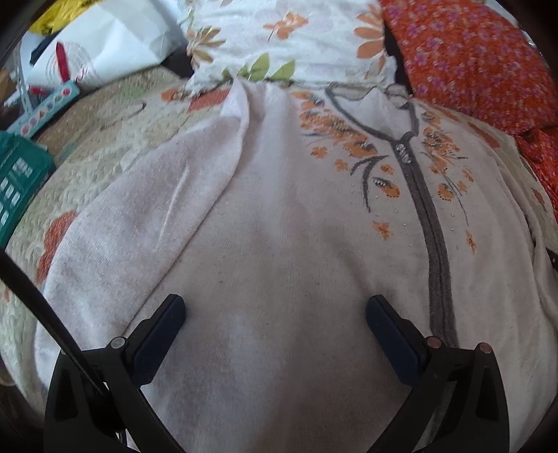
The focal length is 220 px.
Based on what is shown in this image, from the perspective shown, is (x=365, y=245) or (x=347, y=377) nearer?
(x=347, y=377)

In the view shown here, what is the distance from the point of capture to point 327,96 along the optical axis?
0.28m

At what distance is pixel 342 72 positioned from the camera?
28.7 cm

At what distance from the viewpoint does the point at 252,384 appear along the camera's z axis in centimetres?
8.5

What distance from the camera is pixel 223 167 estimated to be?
0.17 meters

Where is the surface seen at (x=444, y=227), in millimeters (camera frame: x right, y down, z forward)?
(126, -4, 124)

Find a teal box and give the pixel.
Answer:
(17, 181)

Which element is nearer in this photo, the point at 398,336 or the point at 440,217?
the point at 398,336

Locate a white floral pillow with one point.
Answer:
(296, 38)

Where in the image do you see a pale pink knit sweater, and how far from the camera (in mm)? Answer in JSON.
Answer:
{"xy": [279, 216], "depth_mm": 141}

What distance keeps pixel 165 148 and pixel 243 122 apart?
8.9cm

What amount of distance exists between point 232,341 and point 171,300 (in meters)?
0.04

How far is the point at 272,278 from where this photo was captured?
0.12 meters

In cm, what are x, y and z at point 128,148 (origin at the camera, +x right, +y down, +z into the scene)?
(-19.8, -11.5, 22.2)

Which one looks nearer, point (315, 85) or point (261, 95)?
point (261, 95)

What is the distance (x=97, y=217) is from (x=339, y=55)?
0.41 metres

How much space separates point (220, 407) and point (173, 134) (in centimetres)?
28.8

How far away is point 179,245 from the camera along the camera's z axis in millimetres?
132

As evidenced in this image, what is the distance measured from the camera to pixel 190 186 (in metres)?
0.15

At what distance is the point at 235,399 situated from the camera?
8.0cm
